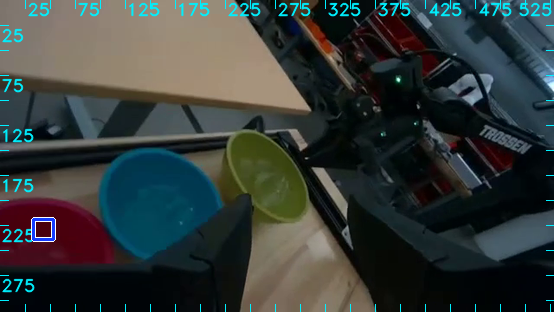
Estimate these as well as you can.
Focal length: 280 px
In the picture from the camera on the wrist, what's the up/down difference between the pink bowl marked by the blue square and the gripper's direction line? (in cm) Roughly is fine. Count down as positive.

10

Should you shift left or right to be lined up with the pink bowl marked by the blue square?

left

